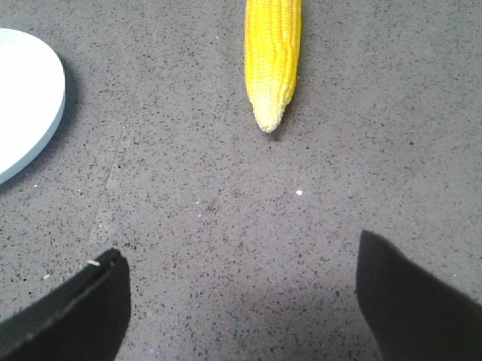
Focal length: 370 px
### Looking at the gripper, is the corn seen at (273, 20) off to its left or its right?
right

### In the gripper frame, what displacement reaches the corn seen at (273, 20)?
right by 25 mm, up by 80 mm, forward by 238 mm

